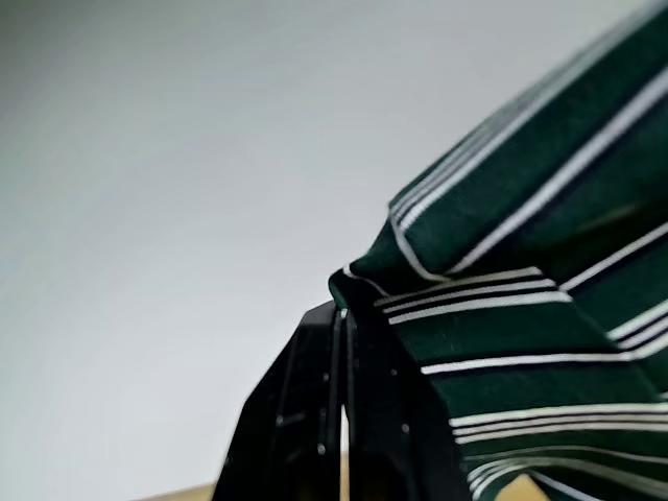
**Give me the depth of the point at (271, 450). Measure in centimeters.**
The camera is 5.2 centimeters from the point at (271, 450).

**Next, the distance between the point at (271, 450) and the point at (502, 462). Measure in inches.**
About 4.1 inches apart.

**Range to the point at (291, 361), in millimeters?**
It's 67 millimeters away.

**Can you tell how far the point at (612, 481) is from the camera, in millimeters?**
Depth: 104 millimeters.

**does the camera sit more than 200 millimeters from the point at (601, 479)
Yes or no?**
no

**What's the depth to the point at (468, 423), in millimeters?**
It's about 103 millimeters away.

